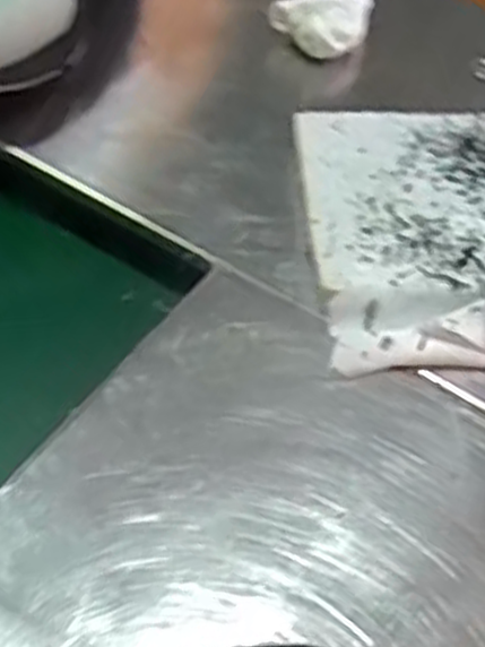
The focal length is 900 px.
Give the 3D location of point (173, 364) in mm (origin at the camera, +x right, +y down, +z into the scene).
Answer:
(-31, 19, 412)

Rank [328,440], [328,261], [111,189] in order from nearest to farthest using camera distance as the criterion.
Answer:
[328,440] < [328,261] < [111,189]

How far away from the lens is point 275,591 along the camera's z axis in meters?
0.343

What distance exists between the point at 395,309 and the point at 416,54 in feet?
0.723

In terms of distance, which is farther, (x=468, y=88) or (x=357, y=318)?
(x=468, y=88)

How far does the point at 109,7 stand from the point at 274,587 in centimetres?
39.9

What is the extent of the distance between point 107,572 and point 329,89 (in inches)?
13.44

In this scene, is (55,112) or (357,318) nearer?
(357,318)

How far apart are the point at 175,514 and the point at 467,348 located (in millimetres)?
154

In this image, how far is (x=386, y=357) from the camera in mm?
411

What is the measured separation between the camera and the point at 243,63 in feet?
1.868

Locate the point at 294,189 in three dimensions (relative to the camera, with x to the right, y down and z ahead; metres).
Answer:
(0.027, -0.068, 0.476)

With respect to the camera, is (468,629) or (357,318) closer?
(468,629)

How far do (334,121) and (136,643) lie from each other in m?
0.296

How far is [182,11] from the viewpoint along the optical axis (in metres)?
0.589

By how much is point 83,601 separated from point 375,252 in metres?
0.212

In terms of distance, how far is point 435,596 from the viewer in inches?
13.61

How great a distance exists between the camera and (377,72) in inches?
22.40

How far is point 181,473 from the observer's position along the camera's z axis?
376mm

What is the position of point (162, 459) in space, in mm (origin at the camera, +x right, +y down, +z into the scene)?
(-34, 58, 380)

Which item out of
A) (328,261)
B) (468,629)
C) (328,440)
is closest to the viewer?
(468,629)

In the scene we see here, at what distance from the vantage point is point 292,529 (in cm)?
36.0

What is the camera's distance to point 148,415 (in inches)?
15.48
